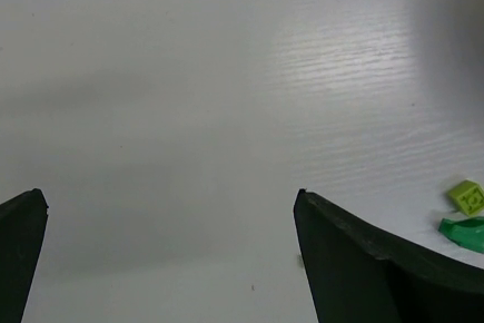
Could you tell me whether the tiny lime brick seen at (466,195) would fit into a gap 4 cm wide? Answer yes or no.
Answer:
yes
